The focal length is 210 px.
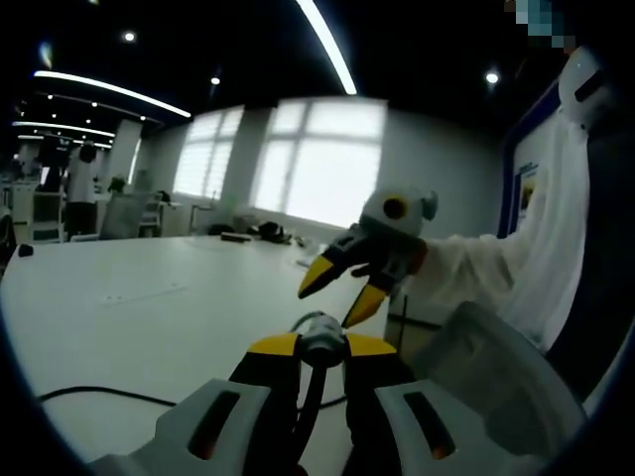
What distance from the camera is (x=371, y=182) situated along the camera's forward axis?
229.0cm

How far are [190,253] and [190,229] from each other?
2.50m

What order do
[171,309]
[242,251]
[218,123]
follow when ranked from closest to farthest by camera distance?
[171,309], [242,251], [218,123]

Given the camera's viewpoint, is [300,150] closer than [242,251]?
No

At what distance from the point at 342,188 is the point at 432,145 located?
1.21 metres

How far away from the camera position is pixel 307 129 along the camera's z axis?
245.7 cm

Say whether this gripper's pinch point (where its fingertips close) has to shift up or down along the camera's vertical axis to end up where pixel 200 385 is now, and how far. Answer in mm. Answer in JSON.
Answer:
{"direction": "down", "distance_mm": 173}

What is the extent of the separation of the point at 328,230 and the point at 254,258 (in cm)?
152.3

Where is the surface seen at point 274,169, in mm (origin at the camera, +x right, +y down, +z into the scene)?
(-620, -948, 2637)

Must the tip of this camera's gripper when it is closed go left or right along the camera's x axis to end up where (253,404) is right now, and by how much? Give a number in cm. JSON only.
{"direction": "left", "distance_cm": 2.4}

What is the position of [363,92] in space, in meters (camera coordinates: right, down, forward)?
(0.547, -1.899, 2.179)

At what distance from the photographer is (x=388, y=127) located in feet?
7.01

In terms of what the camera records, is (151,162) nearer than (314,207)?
No

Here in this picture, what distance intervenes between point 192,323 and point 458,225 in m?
2.46

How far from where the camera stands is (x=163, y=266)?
2.010 ft

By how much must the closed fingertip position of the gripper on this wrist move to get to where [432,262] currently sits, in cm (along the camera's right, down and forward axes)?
(16.2, -2.6, 16.6)

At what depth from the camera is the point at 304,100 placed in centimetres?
242.8

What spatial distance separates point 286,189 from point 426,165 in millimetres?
1723

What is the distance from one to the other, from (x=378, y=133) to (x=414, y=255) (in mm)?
2414

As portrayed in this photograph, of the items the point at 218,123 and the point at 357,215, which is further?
the point at 218,123

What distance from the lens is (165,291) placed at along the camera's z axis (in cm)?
46.8

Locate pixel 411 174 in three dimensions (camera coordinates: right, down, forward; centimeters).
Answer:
(100.8, -74.3, 211.8)

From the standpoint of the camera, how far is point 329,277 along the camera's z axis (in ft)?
0.76

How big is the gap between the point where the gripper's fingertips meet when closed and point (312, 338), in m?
0.03

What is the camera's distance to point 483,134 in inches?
69.00

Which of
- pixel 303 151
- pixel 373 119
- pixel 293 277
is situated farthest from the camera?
pixel 303 151

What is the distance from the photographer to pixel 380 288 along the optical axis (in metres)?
0.22
